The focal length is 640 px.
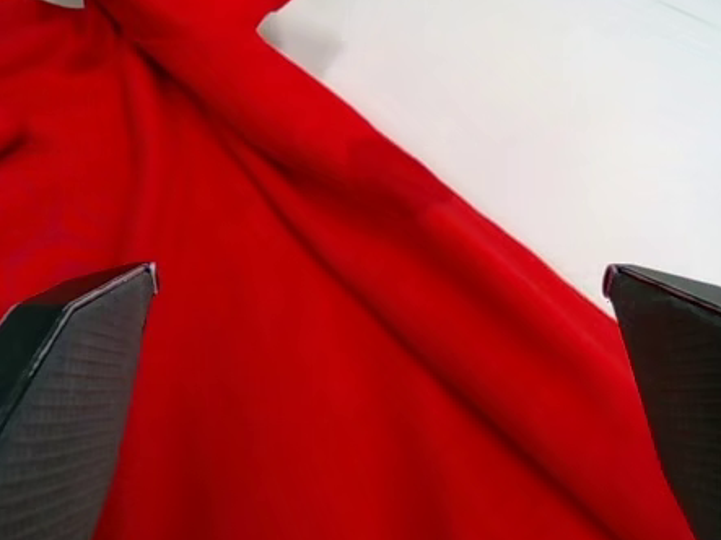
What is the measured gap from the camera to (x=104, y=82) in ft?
0.87

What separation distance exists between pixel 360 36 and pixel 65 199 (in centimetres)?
15.4

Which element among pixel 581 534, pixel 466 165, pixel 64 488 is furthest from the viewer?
pixel 466 165

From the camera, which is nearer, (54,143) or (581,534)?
(581,534)

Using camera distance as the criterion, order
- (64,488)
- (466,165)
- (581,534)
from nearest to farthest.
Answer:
(64,488)
(581,534)
(466,165)

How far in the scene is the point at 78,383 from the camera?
2.91 inches

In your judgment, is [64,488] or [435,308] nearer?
[64,488]

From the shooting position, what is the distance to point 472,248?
0.630 ft

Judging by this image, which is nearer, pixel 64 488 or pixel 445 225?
pixel 64 488

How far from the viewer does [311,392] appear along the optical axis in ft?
0.58

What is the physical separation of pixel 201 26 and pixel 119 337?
20.0cm

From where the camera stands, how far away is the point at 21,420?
0.06 meters

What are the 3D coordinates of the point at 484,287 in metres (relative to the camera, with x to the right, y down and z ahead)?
(0.036, 0.005, 0.188)

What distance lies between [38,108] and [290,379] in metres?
0.17

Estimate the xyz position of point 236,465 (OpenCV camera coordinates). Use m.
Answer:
(-0.031, 0.049, 0.163)

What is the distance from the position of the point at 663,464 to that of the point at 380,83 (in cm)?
21.2

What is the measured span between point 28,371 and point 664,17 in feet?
1.07

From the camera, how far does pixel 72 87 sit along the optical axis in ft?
0.86

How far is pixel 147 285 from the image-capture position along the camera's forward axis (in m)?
0.10

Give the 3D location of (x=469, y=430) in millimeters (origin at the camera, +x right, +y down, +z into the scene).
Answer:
(28, 42, 171)

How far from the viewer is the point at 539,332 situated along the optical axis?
0.583 ft

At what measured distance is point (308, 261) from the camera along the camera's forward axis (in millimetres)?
208
